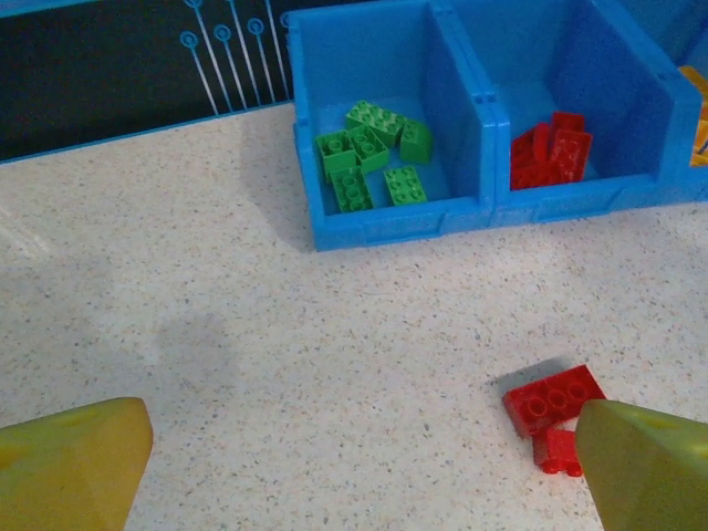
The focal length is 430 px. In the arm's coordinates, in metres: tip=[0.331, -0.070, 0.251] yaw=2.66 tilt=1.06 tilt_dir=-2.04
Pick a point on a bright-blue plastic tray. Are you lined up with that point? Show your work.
Bright-blue plastic tray: pixel (386, 226)
Going straight down, the gripper lands at: (370, 509)
Error right in the image ≈ 0.016 m
Error up in the image ≈ 0.206 m
Image right, in the arm's axes = (cos(yaw), sin(yaw)) = (cos(2.66), sin(2.66)) = (-0.886, 0.463)
Image up, in the arm's axes = (-sin(yaw), cos(yaw)) = (-0.463, -0.886)
Move = error right × image right + error up × image up = 0.016 × (-0.886, 0.463) + 0.206 × (-0.463, -0.886) = (-0.110, -0.175) m
Goal = tip + move = (0.331, -0.070) + (-0.110, -0.175) = (0.221, -0.245) m
Length of the move = √((-0.110)² + (-0.175)²) = 0.207 m
Lined up (within 0.02 m)? 0.207 ≥ 0.02, so no
